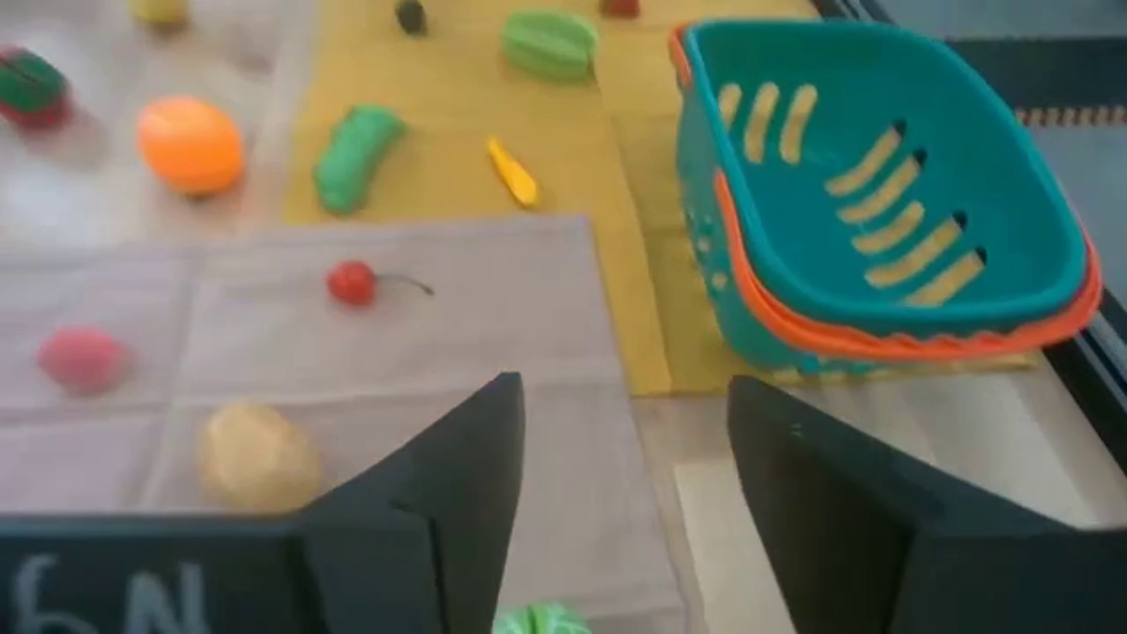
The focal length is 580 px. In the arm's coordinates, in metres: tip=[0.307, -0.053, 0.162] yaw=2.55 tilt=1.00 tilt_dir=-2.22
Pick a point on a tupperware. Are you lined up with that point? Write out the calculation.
Tupperware: at (881, 176)
Spot straight below the gripper: (549, 590)
Offset right in the picture: about 0.215 m
Offset up in the picture: about 0.249 m
Picture right, in the arm's axes = (cos(yaw), sin(yaw)) = (cos(2.55), sin(2.55)) = (-0.830, 0.558)
Picture up, in the arm's axes = (-sin(yaw), cos(yaw)) = (-0.558, -0.830)
Move = offset right * picture right + offset up * picture up = 0.215 * (-0.830, 0.558) + 0.249 * (-0.558, -0.830) = (-0.317, -0.087) m
Goal = tip + move = (0.307, -0.053) + (-0.317, -0.087) = (-0.010, -0.140) m
Length of the move = sqrt((-0.317)^2 + (-0.087)^2) = 0.329 m
Lined up (within 0.02 m)? 0.329 >= 0.02, so no
